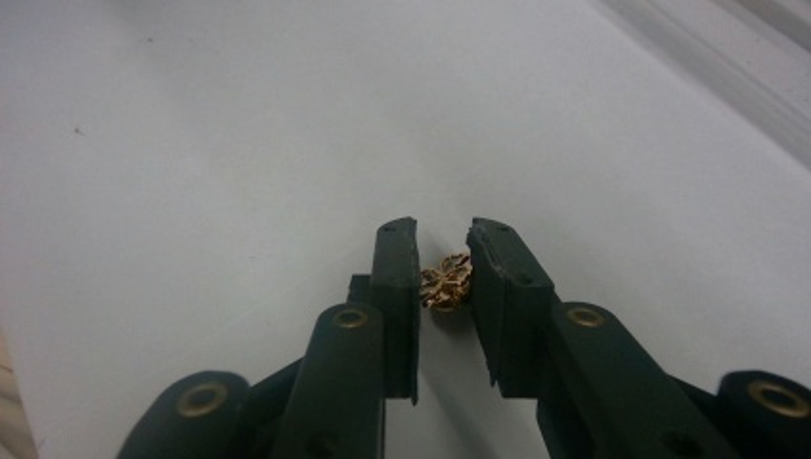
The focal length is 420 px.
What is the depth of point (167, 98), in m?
0.141
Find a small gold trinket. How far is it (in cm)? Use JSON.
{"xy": [446, 282], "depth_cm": 9.3}
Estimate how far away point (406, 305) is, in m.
0.070
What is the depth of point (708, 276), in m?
0.114
